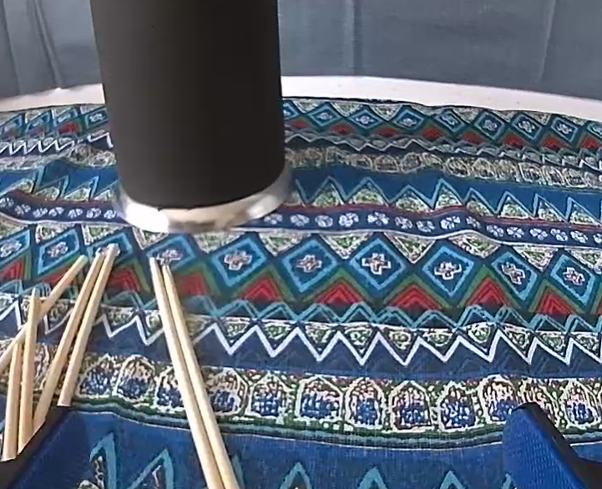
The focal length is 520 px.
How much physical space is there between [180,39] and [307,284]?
0.139 metres

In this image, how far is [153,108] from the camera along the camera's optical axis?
26.2 cm

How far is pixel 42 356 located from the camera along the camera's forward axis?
0.690 feet

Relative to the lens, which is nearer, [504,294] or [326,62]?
[504,294]

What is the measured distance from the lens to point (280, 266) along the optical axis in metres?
0.265

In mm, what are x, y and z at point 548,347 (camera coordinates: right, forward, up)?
(112, 211, -46)

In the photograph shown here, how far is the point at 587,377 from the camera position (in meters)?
0.195

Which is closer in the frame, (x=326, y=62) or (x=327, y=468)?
(x=327, y=468)

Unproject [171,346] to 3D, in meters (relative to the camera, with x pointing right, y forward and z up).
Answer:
(-0.055, 0.212, -0.043)

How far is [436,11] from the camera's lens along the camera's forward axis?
1.512ft

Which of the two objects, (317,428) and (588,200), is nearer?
(317,428)

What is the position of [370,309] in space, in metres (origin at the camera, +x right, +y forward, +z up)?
(0.032, 0.236, -0.030)

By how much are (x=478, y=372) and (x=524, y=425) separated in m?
0.104

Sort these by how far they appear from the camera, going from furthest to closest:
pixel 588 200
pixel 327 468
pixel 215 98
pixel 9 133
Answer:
pixel 9 133 → pixel 588 200 → pixel 215 98 → pixel 327 468

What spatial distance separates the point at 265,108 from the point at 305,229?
7.4 cm

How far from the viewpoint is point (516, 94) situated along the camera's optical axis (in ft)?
1.609

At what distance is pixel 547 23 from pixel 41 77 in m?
0.573

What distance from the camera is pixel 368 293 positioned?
0.802 ft

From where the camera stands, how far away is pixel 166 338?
0.217 metres

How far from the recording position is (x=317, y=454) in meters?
0.174

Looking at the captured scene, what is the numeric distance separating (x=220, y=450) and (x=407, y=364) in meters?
0.086

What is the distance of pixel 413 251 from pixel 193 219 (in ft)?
0.413

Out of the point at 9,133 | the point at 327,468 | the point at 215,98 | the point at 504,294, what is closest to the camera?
the point at 327,468
